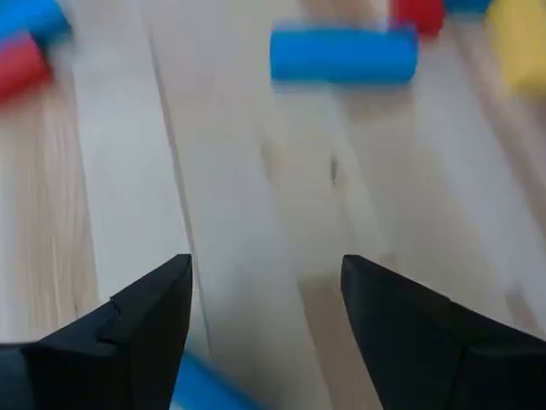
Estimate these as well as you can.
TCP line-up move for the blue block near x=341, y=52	right: 43 mm; up: 66 mm
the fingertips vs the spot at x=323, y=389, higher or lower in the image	higher
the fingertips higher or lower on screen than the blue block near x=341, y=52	lower
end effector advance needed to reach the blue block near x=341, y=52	108 mm
